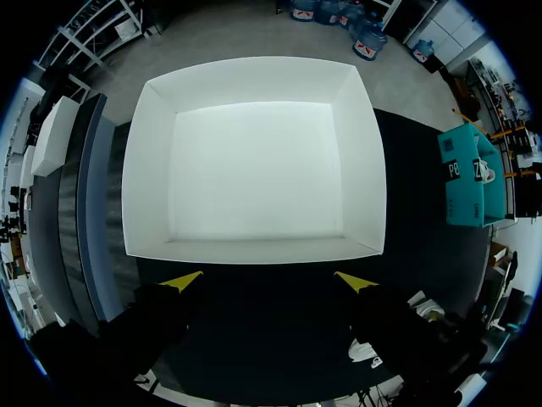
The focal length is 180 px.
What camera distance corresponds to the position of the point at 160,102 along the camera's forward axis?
268mm

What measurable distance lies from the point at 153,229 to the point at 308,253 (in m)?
0.274

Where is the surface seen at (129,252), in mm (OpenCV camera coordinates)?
(-213, 67, 204)

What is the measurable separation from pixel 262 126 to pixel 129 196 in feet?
0.935

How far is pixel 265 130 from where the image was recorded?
0.345 metres

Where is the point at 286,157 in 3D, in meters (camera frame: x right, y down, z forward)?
(0.034, -0.101, 0.346)

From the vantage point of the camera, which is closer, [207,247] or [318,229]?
[207,247]

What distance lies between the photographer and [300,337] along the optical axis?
346 millimetres

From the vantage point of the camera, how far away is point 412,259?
0.349 metres

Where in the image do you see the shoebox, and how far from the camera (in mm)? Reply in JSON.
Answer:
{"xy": [151, 170], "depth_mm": 276}

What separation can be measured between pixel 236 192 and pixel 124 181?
0.688 ft

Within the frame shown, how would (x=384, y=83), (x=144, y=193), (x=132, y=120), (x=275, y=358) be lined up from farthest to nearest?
1. (x=275, y=358)
2. (x=384, y=83)
3. (x=144, y=193)
4. (x=132, y=120)

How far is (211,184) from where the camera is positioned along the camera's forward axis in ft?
1.131

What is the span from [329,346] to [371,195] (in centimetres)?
39.6

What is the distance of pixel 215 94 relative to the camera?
303 millimetres

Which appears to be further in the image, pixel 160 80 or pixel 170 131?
pixel 170 131

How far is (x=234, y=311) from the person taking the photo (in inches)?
13.62

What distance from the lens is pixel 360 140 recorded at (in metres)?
0.255
